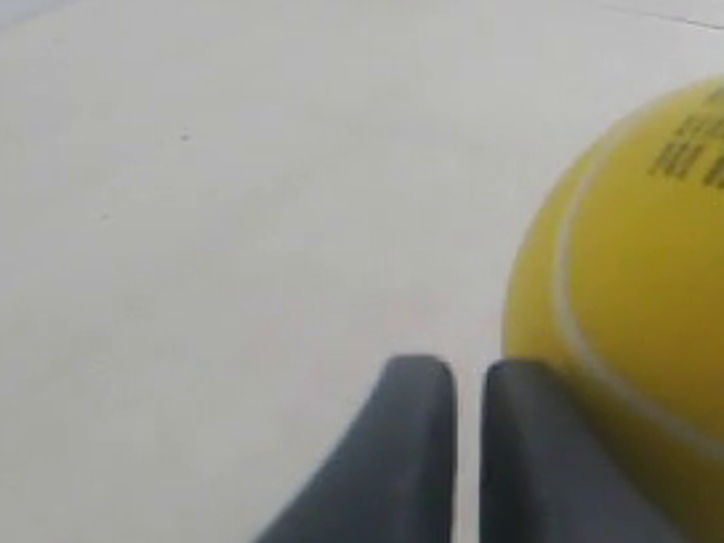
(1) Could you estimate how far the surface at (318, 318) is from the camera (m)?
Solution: 0.491
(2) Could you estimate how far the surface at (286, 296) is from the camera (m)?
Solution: 0.505
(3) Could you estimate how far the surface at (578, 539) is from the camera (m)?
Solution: 0.082
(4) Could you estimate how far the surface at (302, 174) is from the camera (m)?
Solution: 0.596
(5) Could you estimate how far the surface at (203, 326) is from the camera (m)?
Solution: 0.491
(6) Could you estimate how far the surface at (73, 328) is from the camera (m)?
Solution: 0.492
